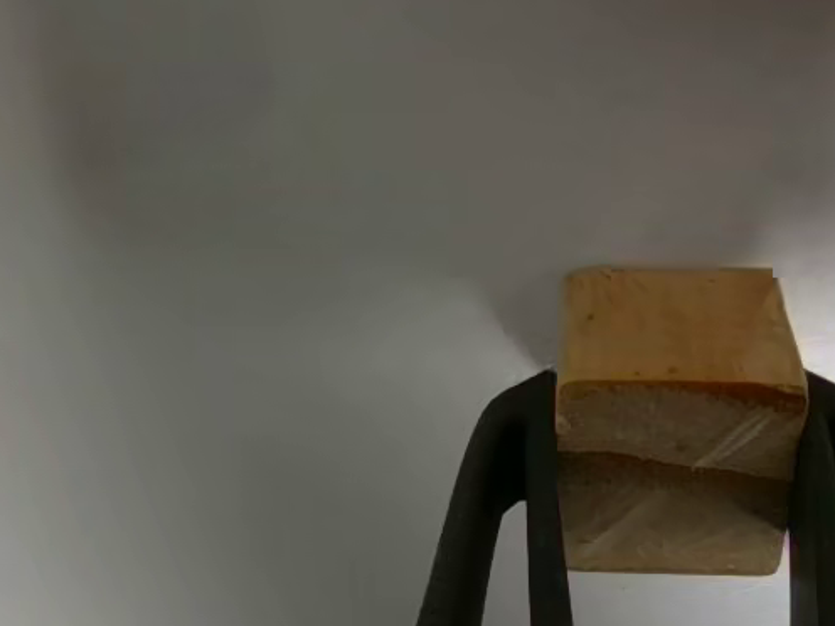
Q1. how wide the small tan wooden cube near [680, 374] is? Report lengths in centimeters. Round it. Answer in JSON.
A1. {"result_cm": 3}

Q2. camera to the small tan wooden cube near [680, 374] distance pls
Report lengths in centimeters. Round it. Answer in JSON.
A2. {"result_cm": 12}

